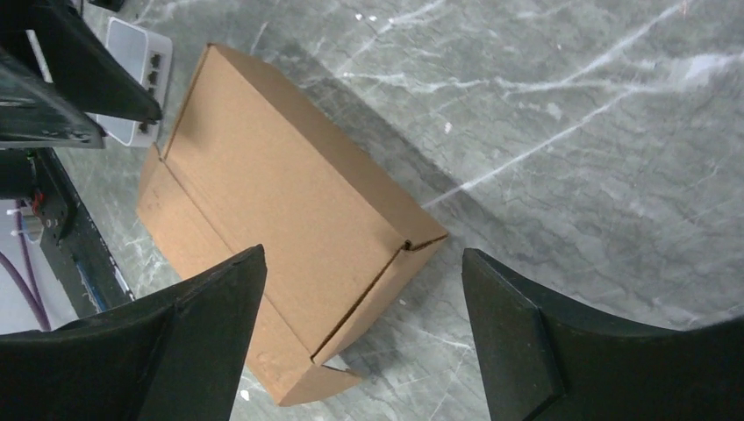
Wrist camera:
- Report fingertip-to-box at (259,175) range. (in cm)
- About 10.1 centimetres.
